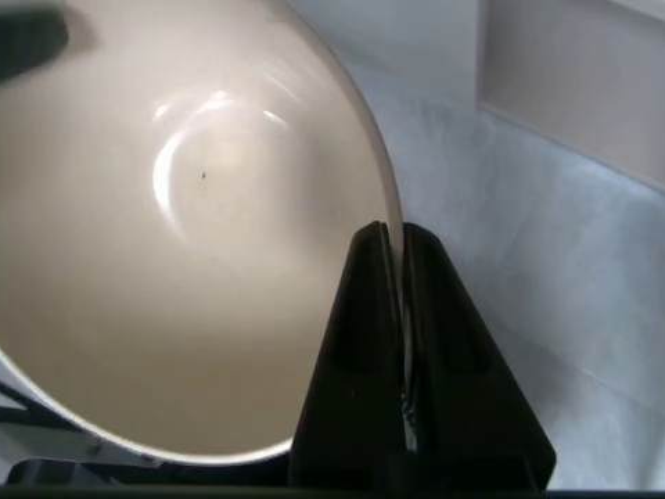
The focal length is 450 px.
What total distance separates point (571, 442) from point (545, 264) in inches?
11.25

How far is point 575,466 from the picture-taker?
0.680 meters

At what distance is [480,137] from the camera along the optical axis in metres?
0.669

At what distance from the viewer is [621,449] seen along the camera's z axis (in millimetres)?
648

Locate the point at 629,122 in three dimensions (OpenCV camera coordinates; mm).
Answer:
(371, -159, 536)

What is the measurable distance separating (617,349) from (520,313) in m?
0.143

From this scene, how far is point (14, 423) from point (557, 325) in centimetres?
67.1

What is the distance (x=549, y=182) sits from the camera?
639mm

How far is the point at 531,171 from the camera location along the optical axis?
2.123ft

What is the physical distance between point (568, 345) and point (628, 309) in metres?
0.098

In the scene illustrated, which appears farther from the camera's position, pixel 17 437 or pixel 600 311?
pixel 600 311

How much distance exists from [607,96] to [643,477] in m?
0.556

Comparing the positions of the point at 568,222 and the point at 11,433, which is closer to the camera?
the point at 11,433

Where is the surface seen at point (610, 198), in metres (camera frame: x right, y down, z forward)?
(0.394, -0.072, 0.612)

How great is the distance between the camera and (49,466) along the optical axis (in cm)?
38.9

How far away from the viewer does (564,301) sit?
2.142ft

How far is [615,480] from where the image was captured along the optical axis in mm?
655

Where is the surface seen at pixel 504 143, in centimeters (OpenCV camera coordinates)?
(25.8, -15.8, 65.5)

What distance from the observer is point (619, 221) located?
612 mm

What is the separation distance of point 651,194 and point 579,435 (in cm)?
37.7
